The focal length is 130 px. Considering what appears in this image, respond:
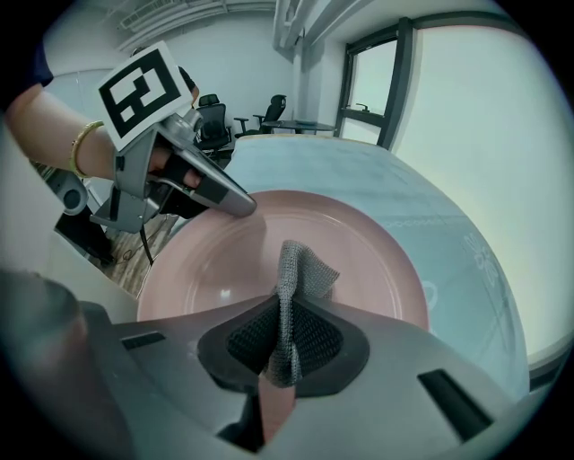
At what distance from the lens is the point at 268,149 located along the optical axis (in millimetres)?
406

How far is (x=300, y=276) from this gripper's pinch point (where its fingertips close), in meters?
0.026

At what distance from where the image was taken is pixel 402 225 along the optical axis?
194 mm

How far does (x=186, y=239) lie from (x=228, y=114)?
9.398 feet

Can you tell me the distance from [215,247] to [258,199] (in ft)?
0.267

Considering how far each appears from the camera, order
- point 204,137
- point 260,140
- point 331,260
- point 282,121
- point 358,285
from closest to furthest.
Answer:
point 358,285
point 331,260
point 260,140
point 282,121
point 204,137

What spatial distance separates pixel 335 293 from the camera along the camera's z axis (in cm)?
12.8

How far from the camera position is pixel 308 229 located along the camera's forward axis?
17.5cm

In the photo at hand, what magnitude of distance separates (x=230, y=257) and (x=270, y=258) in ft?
0.149

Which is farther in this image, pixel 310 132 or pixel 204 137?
pixel 204 137

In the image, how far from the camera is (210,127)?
5.730 feet

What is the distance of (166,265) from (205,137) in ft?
8.589

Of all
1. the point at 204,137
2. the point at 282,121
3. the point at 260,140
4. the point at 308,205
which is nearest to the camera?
the point at 308,205

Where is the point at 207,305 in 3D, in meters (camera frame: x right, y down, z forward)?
(-0.075, 0.073, 0.108)

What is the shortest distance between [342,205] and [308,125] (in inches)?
58.11

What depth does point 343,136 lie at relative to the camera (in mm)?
1518

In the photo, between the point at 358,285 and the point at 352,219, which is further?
the point at 352,219

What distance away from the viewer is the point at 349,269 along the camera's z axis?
0.142 m

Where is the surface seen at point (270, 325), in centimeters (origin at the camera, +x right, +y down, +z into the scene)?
(-1.1, 6.8, 8.2)

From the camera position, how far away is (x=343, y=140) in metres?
0.592

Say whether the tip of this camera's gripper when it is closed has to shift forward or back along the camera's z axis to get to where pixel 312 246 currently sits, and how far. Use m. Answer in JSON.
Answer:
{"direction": "forward", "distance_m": 0.055}

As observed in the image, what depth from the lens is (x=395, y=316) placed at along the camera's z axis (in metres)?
0.096

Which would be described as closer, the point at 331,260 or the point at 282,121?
the point at 331,260

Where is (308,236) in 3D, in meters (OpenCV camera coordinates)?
(0.028, 0.011, 0.169)

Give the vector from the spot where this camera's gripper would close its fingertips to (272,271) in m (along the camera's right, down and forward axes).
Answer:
(-0.008, -0.006, 0.035)

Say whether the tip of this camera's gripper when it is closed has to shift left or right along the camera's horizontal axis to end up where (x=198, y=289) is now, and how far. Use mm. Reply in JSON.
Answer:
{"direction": "left", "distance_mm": 79}

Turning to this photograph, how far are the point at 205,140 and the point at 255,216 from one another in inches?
101.61
